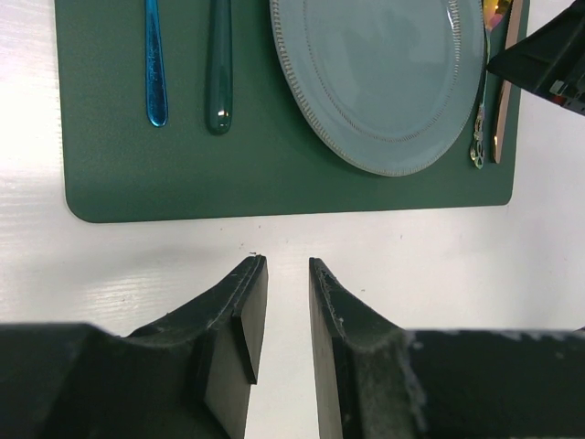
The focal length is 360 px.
From this vantage point, how far off is the point at [447, 77]?
About 320 mm.

Let me know the depth of the blue fork near [154, 64].
About 199 mm.

So how far is the teal-handled fork near [219, 64] from the blue fork near [154, 64]?
About 37 mm.

